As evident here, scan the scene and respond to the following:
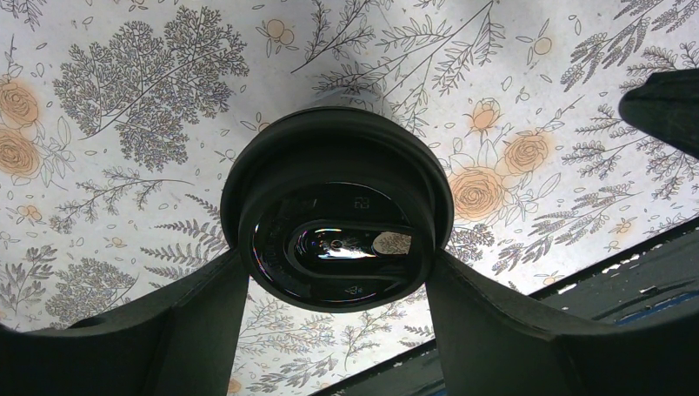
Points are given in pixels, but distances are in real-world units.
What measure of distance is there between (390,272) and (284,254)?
0.040 m

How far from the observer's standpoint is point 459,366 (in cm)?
10.5

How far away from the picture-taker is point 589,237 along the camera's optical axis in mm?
272

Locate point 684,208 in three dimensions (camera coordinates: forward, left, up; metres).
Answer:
(0.256, -0.229, -0.007)

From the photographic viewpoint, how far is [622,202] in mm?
256

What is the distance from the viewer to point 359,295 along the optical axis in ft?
0.481

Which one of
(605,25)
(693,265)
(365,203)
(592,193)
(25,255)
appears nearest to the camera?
(365,203)

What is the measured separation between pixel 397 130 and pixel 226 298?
77mm

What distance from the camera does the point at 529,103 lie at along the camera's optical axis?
226 mm

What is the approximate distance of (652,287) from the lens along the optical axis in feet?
0.953

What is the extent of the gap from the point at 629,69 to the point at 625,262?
0.147 metres

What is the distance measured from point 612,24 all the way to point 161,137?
27.7cm

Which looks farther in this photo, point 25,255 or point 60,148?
point 25,255

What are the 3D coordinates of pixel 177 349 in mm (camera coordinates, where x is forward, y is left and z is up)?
(80, 37, -33)

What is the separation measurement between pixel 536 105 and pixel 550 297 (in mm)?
163

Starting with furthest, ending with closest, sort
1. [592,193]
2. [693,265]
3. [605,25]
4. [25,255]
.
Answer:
[25,255], [693,265], [592,193], [605,25]

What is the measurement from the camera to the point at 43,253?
307mm

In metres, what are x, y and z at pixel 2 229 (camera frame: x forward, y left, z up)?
(0.296, 0.282, -0.025)

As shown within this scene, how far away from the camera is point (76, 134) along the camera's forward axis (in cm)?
25.1

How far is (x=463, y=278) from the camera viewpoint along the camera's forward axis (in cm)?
10.6

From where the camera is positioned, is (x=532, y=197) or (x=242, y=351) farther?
(x=242, y=351)

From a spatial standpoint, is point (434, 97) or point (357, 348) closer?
point (434, 97)

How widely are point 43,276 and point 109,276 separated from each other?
6.2 cm
